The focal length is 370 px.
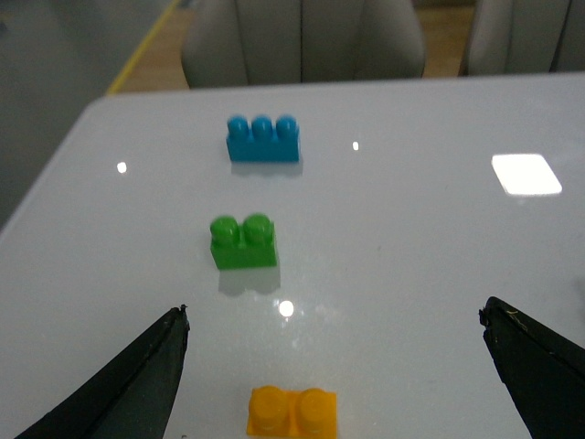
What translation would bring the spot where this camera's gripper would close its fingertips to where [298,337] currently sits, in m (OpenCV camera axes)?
(-0.003, 0.084, 0.239)

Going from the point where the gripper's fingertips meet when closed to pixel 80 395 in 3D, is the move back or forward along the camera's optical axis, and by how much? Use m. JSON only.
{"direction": "back", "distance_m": 0.033}

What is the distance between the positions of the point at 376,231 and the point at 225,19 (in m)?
0.60

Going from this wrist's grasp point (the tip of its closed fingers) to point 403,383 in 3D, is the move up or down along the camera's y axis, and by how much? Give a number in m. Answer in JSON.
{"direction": "down", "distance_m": 0.113}

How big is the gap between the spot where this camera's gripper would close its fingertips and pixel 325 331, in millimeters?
255

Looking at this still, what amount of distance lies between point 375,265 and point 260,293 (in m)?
0.12

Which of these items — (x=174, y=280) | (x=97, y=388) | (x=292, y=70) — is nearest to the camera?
(x=97, y=388)

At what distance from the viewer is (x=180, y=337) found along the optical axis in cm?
9.6

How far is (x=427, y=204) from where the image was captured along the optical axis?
44.8 centimetres

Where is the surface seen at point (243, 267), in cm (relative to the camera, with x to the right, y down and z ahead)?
(-5.2, 4.6, 39.2)

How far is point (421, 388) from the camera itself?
30.5cm

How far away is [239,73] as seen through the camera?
826 millimetres

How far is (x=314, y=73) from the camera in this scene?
2.755 ft

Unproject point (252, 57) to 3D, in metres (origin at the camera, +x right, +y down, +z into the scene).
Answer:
(-0.090, -0.379, 0.821)

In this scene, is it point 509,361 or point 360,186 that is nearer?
point 509,361

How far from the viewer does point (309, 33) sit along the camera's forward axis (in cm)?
79.4

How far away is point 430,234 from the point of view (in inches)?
16.35

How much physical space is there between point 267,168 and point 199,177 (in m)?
0.09

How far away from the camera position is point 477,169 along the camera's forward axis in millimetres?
486

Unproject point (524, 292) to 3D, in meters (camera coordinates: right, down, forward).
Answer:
(0.231, 0.067, 0.360)

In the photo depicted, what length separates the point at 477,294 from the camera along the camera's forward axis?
1.187 ft

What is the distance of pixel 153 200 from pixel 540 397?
0.47 meters

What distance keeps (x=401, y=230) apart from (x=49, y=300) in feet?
1.29

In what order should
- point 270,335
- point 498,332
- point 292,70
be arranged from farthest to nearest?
point 292,70 > point 270,335 > point 498,332

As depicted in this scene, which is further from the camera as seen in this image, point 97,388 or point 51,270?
point 51,270

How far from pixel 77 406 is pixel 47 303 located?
0.39 meters

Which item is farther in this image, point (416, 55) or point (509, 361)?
point (416, 55)
